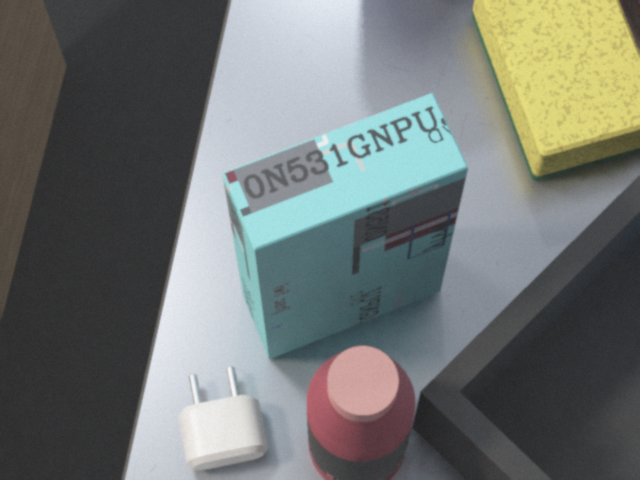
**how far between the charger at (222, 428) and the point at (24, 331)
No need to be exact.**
958 millimetres

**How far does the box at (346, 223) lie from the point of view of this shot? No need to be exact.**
657 millimetres

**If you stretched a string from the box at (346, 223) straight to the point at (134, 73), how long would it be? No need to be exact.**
1166 millimetres

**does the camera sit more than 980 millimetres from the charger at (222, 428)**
Nope

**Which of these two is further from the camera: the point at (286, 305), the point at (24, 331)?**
The point at (24, 331)

